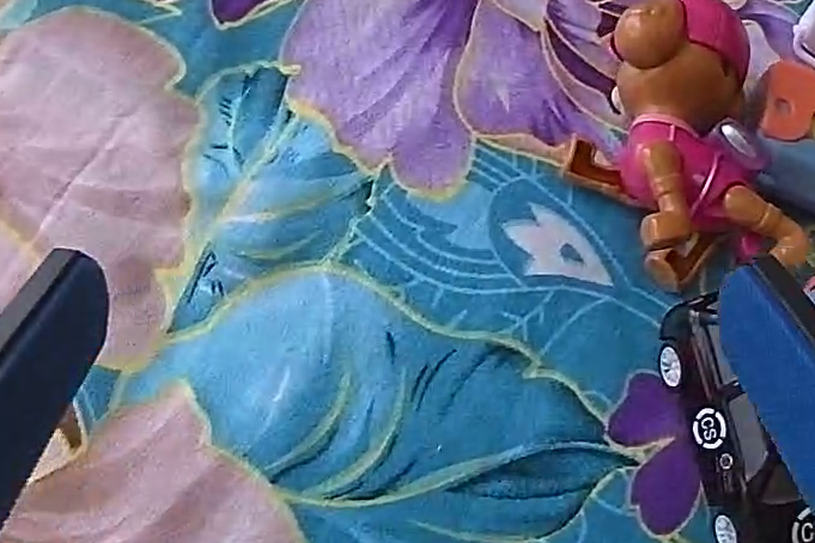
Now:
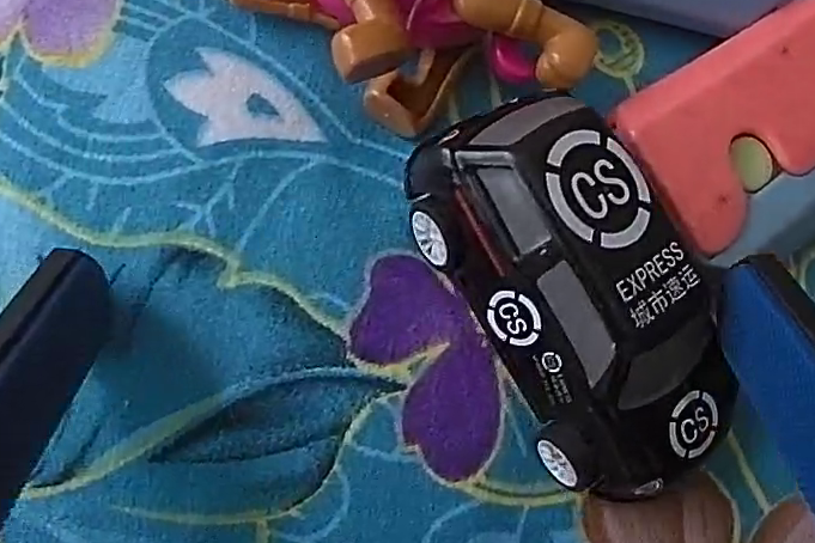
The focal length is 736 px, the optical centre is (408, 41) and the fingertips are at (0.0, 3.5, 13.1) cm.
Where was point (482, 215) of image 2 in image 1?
[704, 354]
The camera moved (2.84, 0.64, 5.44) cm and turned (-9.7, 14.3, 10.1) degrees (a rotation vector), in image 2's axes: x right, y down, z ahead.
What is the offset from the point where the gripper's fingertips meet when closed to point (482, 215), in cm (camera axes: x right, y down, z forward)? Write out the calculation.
Same point in image 1: (704, 354)
Lens distortion: too large to triangulate
Estimated depth ≈ 10.7 cm
Right of the camera = (x − centre x) × depth ÷ focal length = (482 − 408) × 10.7 ÷ 736 = 1.1 cm
Down from the camera = (y − centre y) × depth ÷ focal length = (215 − 41) × 10.7 ÷ 736 = 2.5 cm
Offset = (right, down, depth) − fingertips = (1.1, 2.5, 10.7) − (0.0, 3.5, 13.1) = (1.1, -1.0, -2.4) cm
Would closing now pinch that exact spot? maybe
